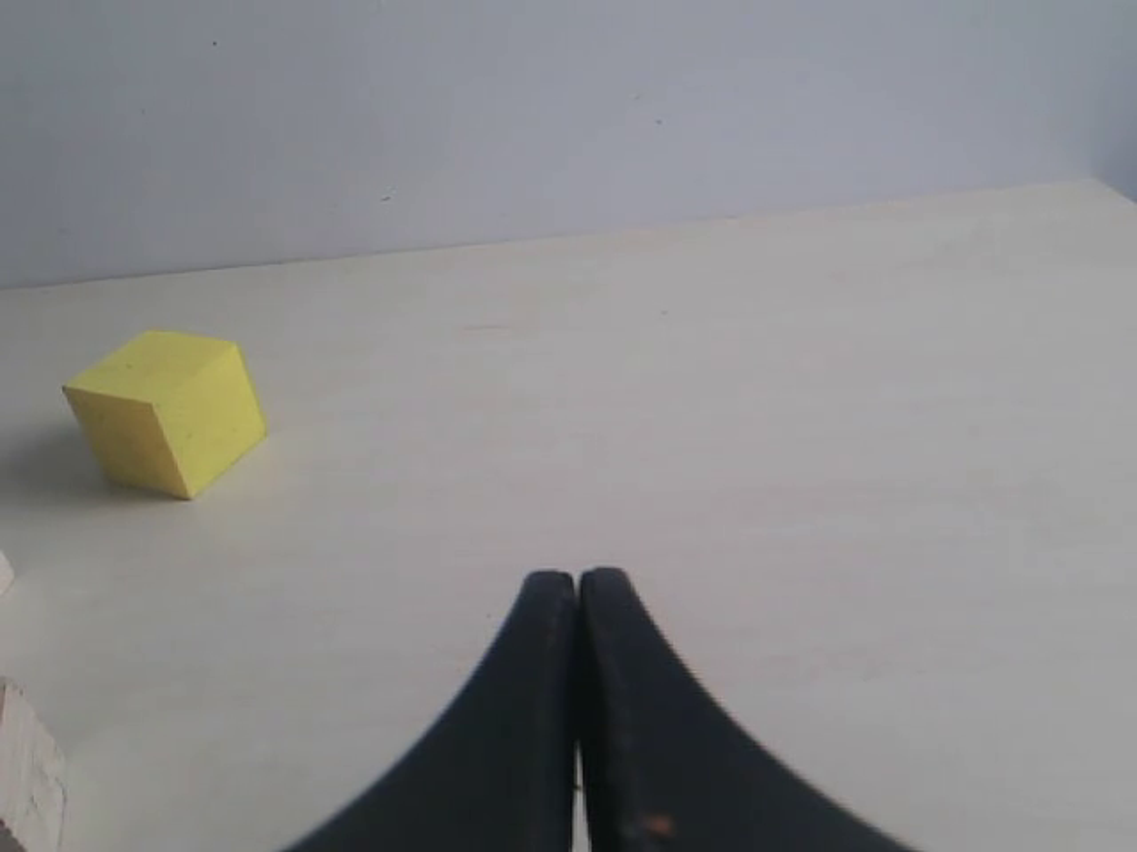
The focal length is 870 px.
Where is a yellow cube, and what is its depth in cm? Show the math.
Location: (167, 409)
Edge pixels: (100, 458), (244, 364)
Size in pixels = sqrt((244 - 100)^2 + (458 - 364)^2) = 172 px
Physical size ≈ 8.5 cm
Depth = focal length * physical size / size in pixels = 870 * 8.5 / 172 = 43.0 cm
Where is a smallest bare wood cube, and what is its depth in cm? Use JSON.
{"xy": [32, 797], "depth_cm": 29.0}
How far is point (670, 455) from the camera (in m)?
0.447
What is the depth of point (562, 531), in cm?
40.5
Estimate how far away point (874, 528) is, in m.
0.391
